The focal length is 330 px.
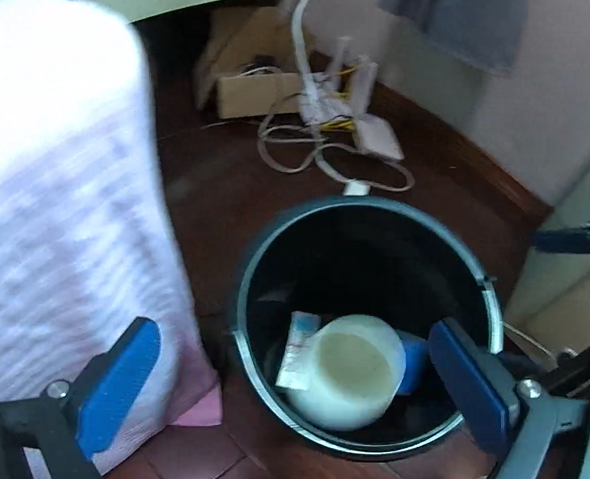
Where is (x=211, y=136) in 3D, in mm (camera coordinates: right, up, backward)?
(-196, 240, -714)

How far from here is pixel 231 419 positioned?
0.399 metres

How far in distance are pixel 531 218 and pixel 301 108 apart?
2.204 feet

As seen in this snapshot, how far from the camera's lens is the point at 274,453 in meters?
0.379

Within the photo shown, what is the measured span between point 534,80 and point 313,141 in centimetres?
55.6

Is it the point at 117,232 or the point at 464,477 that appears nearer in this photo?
the point at 117,232

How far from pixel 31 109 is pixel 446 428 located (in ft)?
0.961

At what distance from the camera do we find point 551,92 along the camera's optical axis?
49.2 centimetres

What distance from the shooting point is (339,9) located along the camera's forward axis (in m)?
0.744

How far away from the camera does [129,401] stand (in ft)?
0.279

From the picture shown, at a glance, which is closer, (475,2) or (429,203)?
(475,2)

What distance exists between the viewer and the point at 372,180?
0.689 meters

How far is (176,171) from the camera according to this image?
639 millimetres

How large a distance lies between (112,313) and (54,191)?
0.075m

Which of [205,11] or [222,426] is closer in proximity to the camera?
[222,426]

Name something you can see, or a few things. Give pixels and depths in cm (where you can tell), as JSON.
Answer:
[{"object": "small white-blue packet", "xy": [299, 349]}, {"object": "white router", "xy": [378, 135], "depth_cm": 72.7}]

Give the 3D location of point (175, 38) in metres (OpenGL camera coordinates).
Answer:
(-0.361, 0.605, -0.792)

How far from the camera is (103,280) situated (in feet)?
0.370
